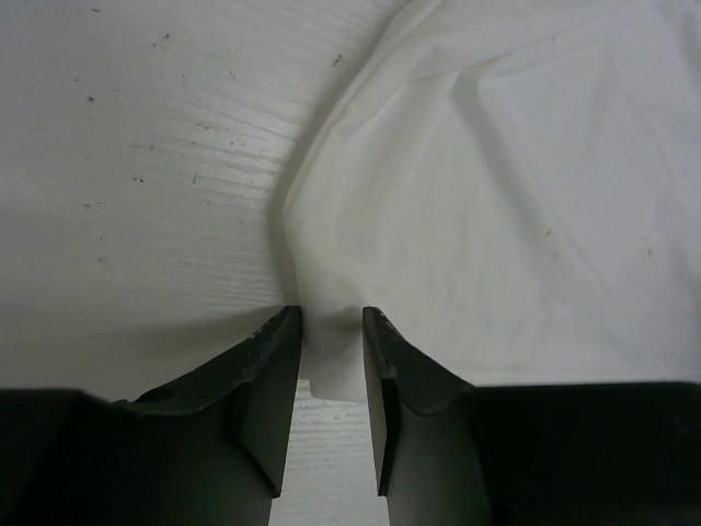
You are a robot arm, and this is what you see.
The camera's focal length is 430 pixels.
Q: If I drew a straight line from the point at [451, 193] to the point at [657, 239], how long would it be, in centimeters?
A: 15.8 cm
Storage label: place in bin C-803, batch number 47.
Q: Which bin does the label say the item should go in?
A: The label says it should go in bin C-803.
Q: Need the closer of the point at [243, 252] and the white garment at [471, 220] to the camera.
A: the point at [243, 252]
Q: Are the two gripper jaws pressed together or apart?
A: Apart
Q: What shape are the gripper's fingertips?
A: Tapered, narrowing toward the tips
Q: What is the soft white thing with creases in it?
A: A piece of cloth
